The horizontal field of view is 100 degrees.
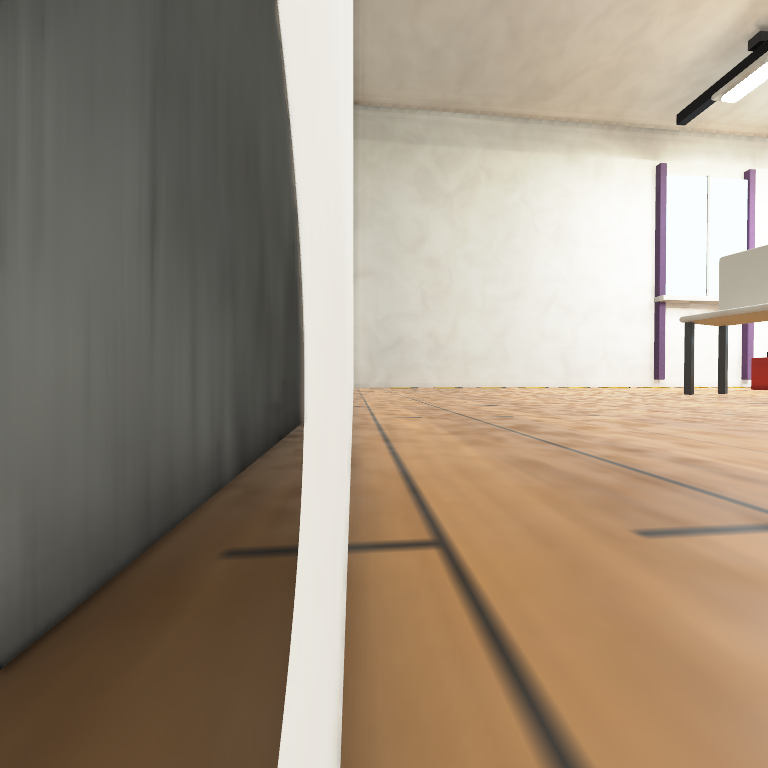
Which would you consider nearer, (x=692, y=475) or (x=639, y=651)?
(x=639, y=651)

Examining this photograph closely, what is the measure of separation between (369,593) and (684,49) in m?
5.680

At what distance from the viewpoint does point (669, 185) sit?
432.0cm

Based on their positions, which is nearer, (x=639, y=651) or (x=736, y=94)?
(x=639, y=651)

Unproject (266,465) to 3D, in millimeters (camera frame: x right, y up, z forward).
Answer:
(-117, -81, 321)

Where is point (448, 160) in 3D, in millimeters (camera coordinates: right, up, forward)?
(821, 2845, 4096)

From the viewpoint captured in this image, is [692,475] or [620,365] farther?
[620,365]

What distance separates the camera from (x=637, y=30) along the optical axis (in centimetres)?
313.7

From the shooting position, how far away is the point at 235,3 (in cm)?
28.2

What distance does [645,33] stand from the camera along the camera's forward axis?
3.164 meters

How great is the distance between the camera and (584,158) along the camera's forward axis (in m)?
4.267

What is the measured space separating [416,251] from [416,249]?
25 mm

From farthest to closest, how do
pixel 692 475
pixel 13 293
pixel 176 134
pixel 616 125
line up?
pixel 616 125, pixel 692 475, pixel 176 134, pixel 13 293

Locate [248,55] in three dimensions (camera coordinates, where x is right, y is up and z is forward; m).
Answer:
(-0.133, 0.323, 0.317)

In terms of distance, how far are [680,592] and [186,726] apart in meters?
0.174

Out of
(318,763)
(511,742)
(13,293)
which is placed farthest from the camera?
(13,293)

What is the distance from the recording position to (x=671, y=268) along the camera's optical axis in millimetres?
4335

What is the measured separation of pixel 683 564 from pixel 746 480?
0.692 ft

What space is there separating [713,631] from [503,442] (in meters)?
0.337

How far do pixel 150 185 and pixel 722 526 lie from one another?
0.366 meters

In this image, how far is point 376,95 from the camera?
3854 millimetres

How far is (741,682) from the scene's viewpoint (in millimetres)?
90

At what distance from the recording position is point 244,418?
0.999 ft
